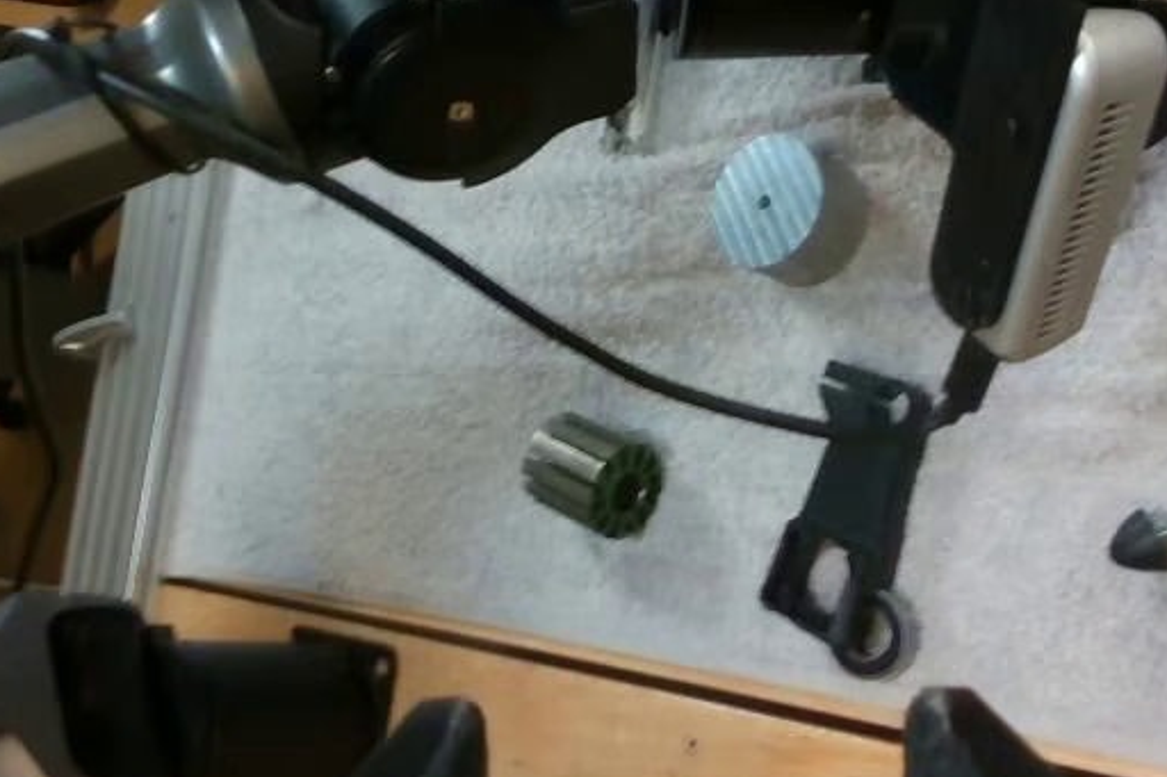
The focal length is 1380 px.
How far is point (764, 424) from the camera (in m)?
0.513
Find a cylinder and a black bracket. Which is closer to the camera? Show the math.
Cylinder: at (593, 475), depth ≈ 51.9 cm
Black bracket: at (858, 509), depth ≈ 46.9 cm
Compare the depths: 46.9 < 51.9
Answer: black bracket
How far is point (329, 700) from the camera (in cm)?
62.0
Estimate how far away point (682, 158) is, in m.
0.563
